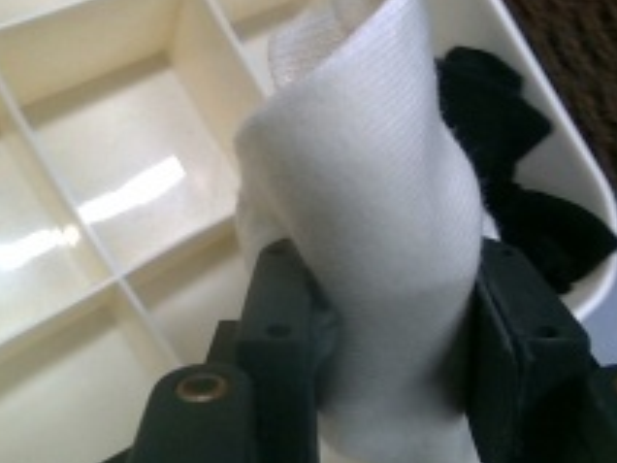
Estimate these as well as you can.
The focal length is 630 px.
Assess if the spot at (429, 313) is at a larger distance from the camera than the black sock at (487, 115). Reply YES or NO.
NO
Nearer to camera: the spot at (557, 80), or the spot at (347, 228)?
the spot at (347, 228)
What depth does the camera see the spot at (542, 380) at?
7.2 centimetres
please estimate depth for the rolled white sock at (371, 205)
7.7 centimetres
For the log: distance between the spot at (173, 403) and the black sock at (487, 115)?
10.3 centimetres
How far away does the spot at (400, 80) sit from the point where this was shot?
7.4 centimetres
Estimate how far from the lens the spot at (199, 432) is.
6.2 centimetres
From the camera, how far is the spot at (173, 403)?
6.7 centimetres
